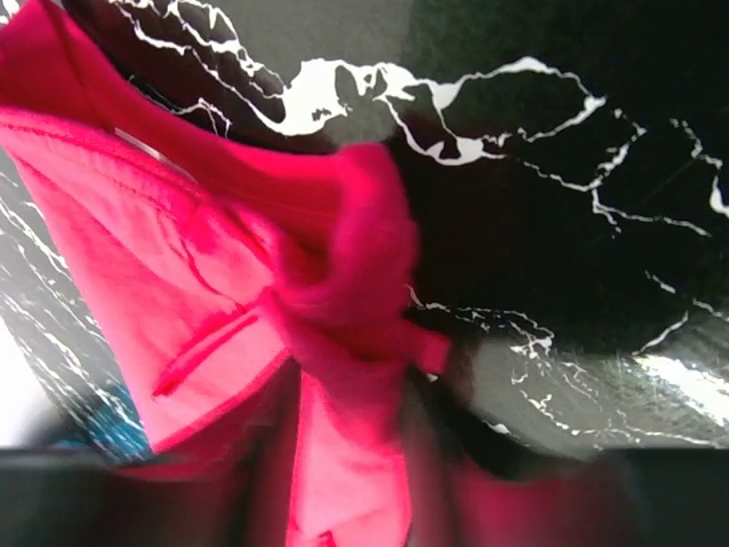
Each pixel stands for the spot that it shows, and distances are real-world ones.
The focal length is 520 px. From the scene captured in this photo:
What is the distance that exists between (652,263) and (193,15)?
125 millimetres

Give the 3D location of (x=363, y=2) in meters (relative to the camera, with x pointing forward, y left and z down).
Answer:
(0.106, 0.000, -0.054)

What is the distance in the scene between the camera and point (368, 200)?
12.2cm

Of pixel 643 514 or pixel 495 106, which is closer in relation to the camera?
pixel 643 514

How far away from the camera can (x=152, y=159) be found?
0.502 ft

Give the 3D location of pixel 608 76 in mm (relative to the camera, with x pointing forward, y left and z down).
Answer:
(86, -40, -32)

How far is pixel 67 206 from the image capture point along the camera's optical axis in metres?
0.183

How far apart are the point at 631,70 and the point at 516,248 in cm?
4.2

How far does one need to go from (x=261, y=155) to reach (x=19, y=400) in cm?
81.3

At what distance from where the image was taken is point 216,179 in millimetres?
148

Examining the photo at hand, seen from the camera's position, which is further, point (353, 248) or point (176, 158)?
point (176, 158)

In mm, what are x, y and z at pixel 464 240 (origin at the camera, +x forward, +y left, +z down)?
(123, -23, -7)

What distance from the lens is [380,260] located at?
0.401 feet

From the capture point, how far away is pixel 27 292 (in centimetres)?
46.5

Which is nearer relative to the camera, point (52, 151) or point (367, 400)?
point (367, 400)

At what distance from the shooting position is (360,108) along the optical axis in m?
0.121

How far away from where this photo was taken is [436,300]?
139mm

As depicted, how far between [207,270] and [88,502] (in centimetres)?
14.0

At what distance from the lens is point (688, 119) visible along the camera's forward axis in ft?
0.270

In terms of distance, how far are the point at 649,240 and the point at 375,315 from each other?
0.202 feet

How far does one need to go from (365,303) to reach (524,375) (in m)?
0.046

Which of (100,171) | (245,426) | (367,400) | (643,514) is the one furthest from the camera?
(100,171)

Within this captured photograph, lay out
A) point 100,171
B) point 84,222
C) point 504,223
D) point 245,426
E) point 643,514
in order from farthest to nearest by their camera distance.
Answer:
point 84,222
point 100,171
point 504,223
point 245,426
point 643,514
